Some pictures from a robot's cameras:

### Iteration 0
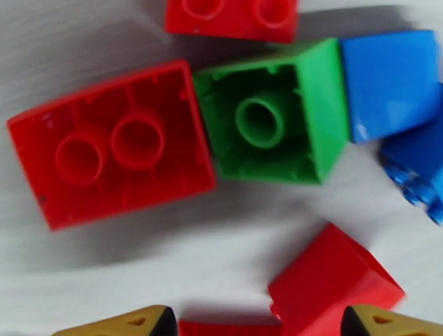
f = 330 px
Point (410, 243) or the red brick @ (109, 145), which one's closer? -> red brick @ (109, 145)
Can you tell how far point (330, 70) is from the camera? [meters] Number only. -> 0.078

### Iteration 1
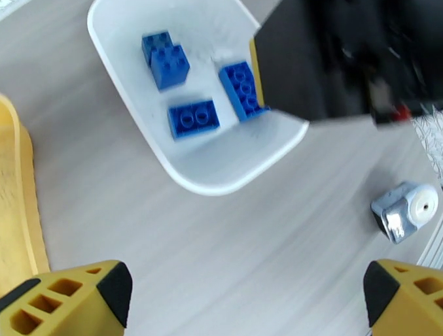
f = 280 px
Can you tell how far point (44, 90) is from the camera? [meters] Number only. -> 0.251
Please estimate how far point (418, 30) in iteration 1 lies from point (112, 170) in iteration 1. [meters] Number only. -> 0.272
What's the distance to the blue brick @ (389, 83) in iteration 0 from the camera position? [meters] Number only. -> 0.086
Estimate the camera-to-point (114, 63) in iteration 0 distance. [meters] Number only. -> 0.086
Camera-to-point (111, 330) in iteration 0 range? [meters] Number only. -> 0.072
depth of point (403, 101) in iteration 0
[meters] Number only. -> 0.088
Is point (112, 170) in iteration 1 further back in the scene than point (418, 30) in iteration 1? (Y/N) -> Y.
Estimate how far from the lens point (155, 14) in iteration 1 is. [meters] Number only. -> 0.297
